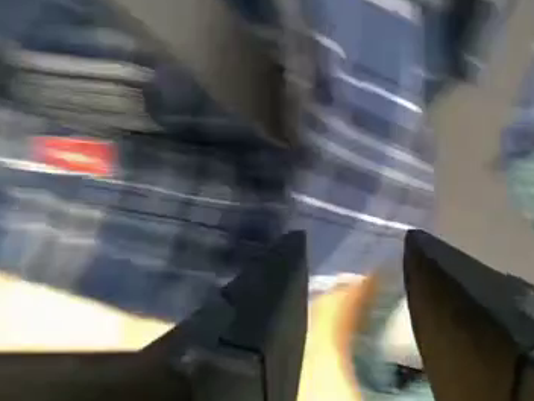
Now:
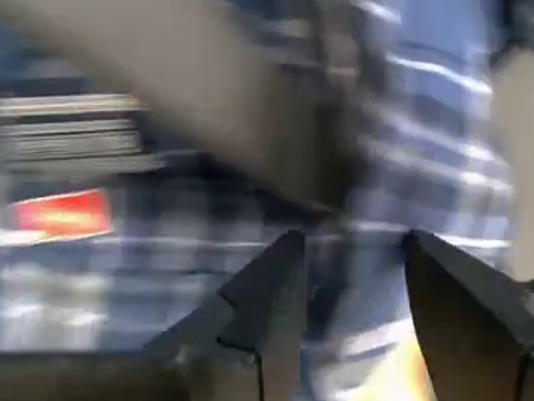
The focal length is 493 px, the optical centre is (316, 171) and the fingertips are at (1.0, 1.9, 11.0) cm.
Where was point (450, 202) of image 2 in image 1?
[374, 190]
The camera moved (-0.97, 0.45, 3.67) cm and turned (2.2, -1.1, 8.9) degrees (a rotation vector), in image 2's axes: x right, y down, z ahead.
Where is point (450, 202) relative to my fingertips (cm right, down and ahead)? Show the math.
Match in image 1: (374, 190)
Lens distortion: small
Without the rotation = (374, 190) rotated by (-2.2, 1.1, -8.9) degrees = (387, 199)
Parallax in x = 387 - 450 = -63 px
Pixels from centre = 387 - 316 = 71 px
Depth = (focal length * move right - pixels from centre * move ahead) / parallax = (493 * (-0.97) - 71 * 3.67) / (-63) = (-478.21 - 260.57) / (-63) = -738.78 / (-63) = 11.7 cm
Right of the camera = (x - centre x) * depth / focal length = (450 - 316) * 11.7 / 493 = 3.2 cm
Down from the camera = (y - centre y) * depth / focal length = (202 - 171) * 11.7 / 493 = 0.7 cm
Offset = (right, down, depth) - fingertips = (3.2, 0.7, 11.7) - (1.0, 1.9, 11.0) = (2.2, -1.2, 0.7) cm
If I closed now, would that point be between the fingertips? maybe
